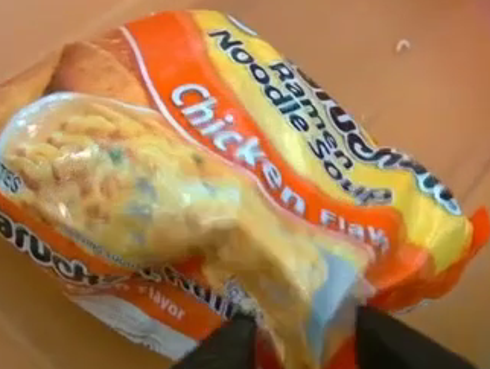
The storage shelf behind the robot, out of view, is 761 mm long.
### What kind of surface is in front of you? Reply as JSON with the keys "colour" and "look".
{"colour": "orange-brown", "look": "plain and smooth, like cardboard or a tabletop"}

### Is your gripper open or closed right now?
Your view shows only blurry dark shapes at the bottom edge, with a gap between them, so the gripper looks at least partly open.

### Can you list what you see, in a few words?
A packet of chicken ramen noodle soup, dark blurry gripper tips, a tiny pale crumb

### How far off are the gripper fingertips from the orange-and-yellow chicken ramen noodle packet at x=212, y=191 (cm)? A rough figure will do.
around 4 centimeters

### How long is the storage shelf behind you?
The storage shelf is 761 mm long.

